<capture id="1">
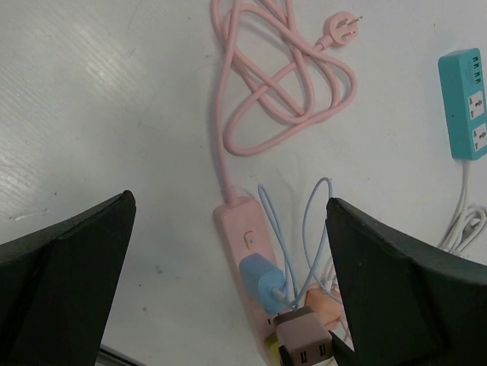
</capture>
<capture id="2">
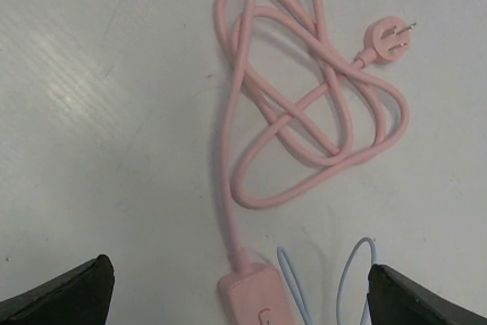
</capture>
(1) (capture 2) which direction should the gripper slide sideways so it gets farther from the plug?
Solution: left
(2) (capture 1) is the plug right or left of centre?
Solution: right
